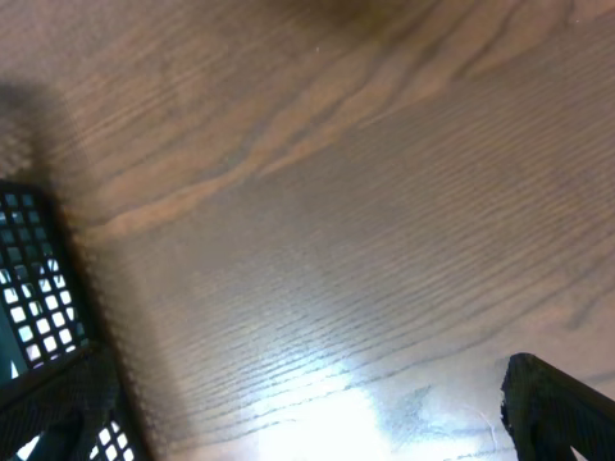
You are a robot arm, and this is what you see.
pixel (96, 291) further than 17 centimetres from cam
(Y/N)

Y

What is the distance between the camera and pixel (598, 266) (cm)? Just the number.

26.6

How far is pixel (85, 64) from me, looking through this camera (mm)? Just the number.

297

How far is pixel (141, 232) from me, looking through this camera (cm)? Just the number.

30.3

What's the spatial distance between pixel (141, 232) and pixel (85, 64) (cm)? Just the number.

12.8

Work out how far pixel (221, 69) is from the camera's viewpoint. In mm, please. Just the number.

285

